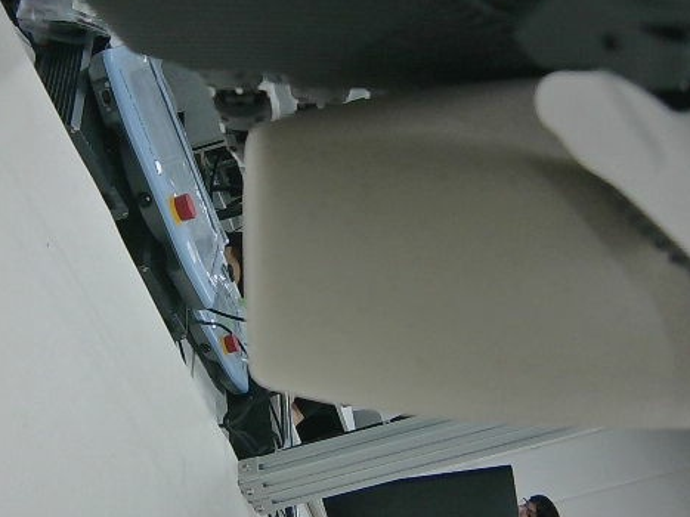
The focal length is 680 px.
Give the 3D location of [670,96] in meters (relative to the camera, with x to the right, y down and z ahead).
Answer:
(0.037, -0.019, 0.079)

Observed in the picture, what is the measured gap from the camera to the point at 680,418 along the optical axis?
0.100m

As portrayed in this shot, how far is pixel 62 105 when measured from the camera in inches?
25.06

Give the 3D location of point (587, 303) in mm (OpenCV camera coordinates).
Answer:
(35, 6, 100)

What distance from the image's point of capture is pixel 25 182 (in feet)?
1.451

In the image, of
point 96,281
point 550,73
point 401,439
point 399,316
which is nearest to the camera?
point 550,73

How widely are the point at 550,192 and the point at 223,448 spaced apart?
680 millimetres

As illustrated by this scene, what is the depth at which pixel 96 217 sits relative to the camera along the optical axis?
0.548 meters

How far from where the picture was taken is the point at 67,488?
39.4 cm

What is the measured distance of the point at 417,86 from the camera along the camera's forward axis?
103mm

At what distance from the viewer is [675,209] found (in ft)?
0.269

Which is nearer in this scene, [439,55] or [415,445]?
[439,55]

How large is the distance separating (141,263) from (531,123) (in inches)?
25.61

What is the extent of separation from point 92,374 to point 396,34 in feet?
1.417

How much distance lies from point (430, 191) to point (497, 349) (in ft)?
0.084

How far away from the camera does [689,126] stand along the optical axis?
0.257 feet

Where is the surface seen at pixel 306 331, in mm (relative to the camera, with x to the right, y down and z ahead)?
(-6, 12, 112)

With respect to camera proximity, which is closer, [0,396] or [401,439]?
[0,396]

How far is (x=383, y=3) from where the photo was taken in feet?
0.275

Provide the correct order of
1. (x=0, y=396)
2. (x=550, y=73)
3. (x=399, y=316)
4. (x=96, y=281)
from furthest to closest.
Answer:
(x=96, y=281), (x=0, y=396), (x=399, y=316), (x=550, y=73)

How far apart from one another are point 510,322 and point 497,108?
0.032 meters

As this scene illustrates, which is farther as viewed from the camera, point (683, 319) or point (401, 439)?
point (401, 439)

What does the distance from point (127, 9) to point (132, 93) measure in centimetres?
65.1
